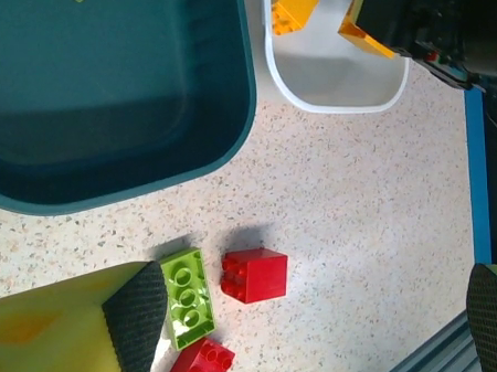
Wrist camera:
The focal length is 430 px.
Relative to the camera, the teal tub at pixel 123,150 sits at a depth of 28 centimeters.
Relative to my fingers, the teal tub at pixel 123,150 is on my left.
